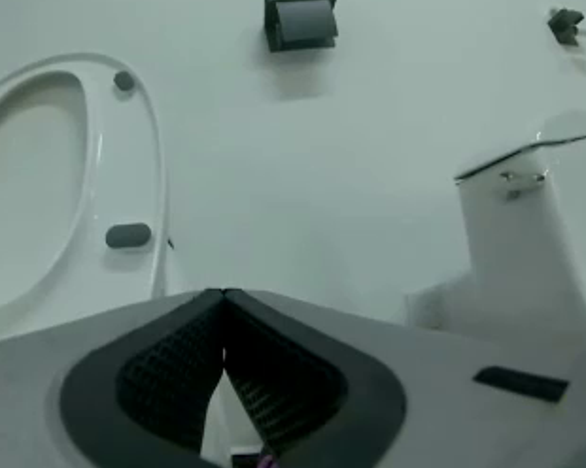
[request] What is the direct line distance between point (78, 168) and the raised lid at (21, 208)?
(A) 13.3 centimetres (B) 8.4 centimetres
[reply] B
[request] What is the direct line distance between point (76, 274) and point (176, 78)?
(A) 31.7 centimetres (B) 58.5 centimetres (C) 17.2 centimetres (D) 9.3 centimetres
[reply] B
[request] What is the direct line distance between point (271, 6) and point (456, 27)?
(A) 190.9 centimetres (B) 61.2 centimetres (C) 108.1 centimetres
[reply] B
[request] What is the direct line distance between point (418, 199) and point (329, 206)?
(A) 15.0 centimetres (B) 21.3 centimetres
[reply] B
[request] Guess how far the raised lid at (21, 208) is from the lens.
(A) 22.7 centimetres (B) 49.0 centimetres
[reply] A
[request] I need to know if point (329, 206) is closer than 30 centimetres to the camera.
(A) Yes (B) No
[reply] B
